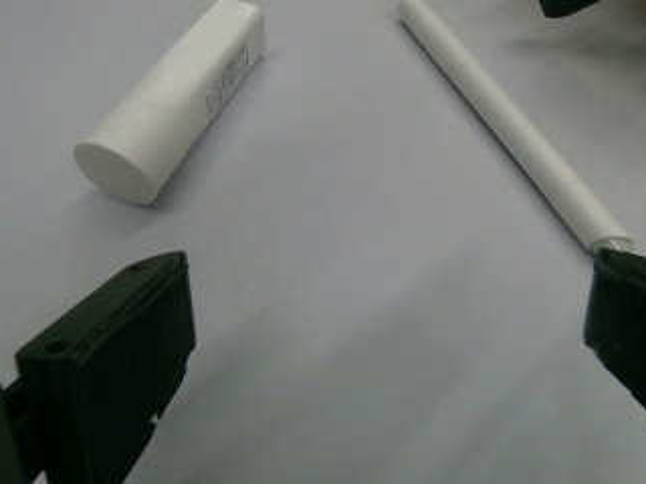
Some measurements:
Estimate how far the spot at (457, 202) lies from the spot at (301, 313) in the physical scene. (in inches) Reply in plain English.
Somewhere around 2.7 inches.

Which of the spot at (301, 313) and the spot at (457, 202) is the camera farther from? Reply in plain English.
The spot at (457, 202), it's more distant.

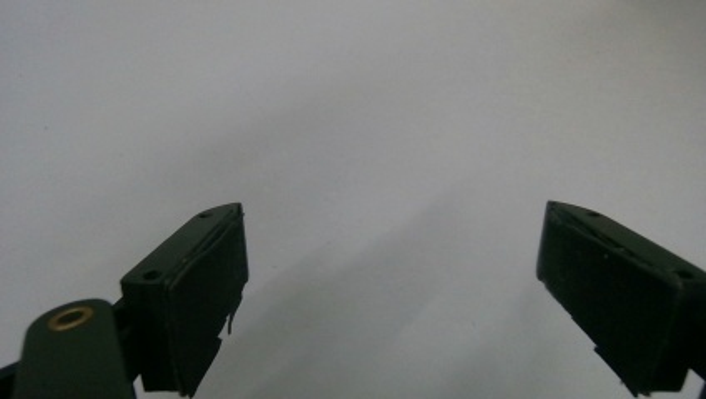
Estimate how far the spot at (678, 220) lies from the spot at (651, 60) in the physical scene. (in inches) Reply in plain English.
Somewhere around 3.9 inches.

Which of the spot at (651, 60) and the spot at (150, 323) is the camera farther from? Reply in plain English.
The spot at (651, 60), it's more distant.

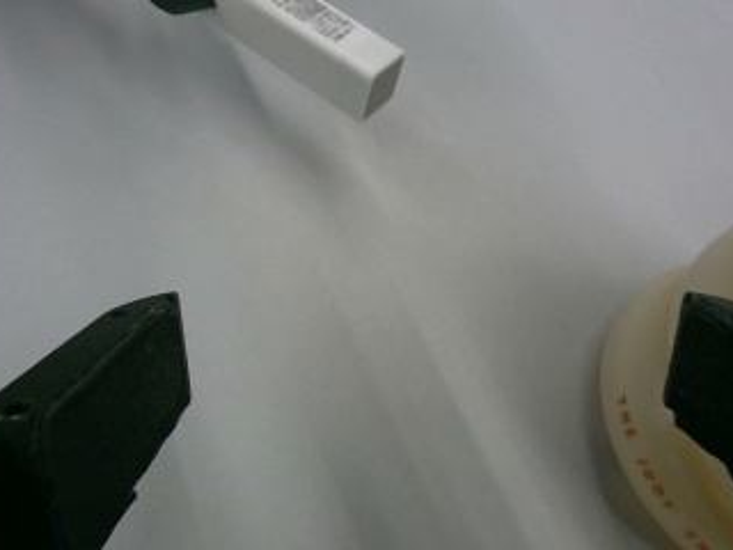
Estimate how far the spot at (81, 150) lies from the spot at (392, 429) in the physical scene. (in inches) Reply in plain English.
Somewhere around 5.6 inches.

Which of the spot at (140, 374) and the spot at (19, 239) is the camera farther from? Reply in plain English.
The spot at (19, 239), it's more distant.

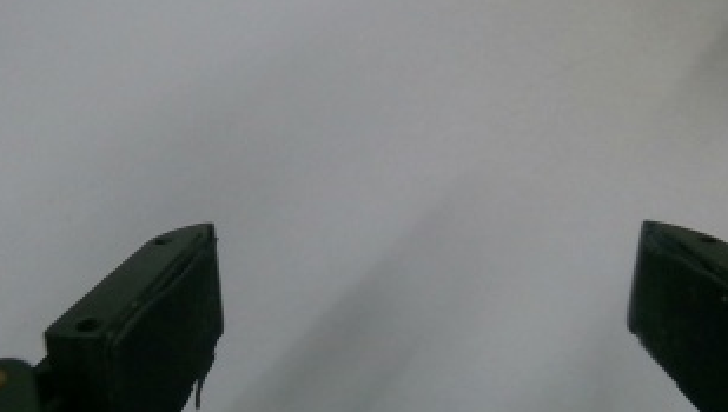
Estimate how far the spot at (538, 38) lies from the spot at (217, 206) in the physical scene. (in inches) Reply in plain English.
Somewhere around 5.4 inches.

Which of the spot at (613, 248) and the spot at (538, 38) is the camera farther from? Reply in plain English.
The spot at (538, 38), it's more distant.

